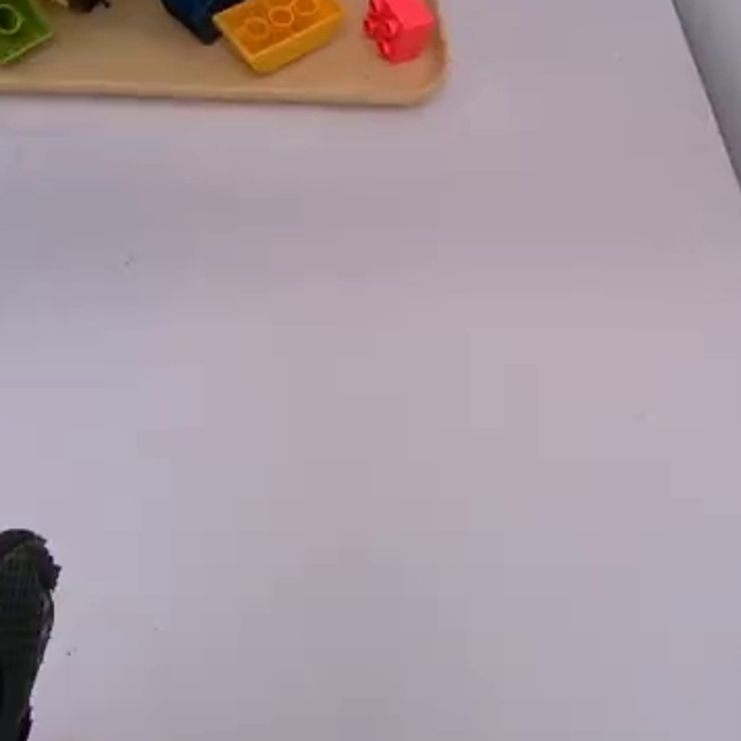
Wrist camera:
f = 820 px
Seen from behind a backlit sign showing this photo, does the orange block at (282, 23) appear to the right or left of the small green block at (3, 19)?
=> left
From the camera's view, the orange block at (282, 23) is on which side of the small red block at (398, 19): left or right?
=> left
